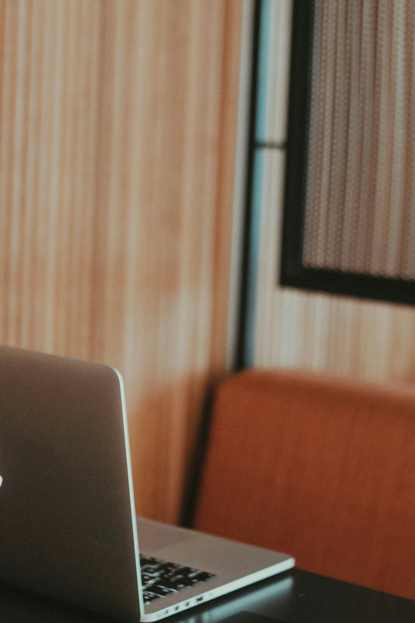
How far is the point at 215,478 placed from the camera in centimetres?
230

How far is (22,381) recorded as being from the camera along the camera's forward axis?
123 cm

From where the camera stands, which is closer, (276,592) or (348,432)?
(276,592)

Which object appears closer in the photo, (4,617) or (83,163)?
(4,617)

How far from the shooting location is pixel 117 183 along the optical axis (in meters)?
2.22

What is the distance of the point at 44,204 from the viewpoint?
2.10 m

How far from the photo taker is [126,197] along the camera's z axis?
88.3 inches

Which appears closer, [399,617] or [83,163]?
[399,617]

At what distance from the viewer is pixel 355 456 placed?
6.85ft

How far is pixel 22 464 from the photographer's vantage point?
4.11ft

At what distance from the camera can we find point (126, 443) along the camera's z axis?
1.16m

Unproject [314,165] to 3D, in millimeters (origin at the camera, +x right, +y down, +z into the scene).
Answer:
(210, -287, 2252)

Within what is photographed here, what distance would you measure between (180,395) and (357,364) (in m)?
0.39

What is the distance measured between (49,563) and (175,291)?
1.13 m

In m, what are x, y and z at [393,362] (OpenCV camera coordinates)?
(0.39, 0.11, 2.44)

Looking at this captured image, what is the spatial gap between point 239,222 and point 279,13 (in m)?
0.45

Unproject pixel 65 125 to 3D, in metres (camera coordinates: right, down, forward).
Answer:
(-0.26, -0.34, 2.12)

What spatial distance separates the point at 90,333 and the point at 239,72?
0.65 m

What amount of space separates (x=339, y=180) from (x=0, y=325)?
0.71 m

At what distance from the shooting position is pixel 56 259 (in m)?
2.14

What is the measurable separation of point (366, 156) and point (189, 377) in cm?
59
